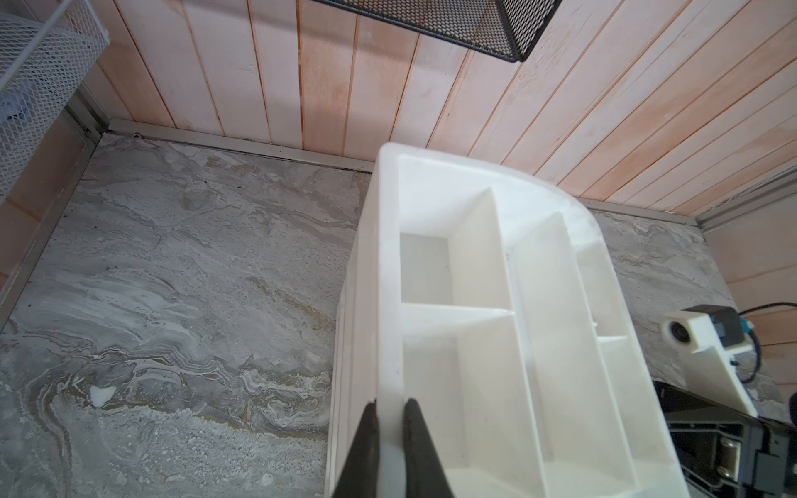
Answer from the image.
[INFO] the white organizer at (496, 322) side relative to gripper (left/right): right
[INFO] the white organizer at (496, 322) forward offset from fingertips along the tool axis: 6 centimeters
